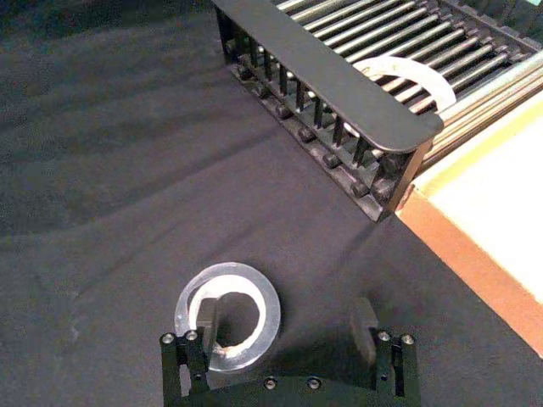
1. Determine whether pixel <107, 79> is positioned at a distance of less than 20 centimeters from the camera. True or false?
false
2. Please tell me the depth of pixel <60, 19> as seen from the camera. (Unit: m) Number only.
0.396
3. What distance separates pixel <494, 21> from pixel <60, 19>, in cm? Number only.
47.4
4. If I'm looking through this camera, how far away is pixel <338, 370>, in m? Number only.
0.189
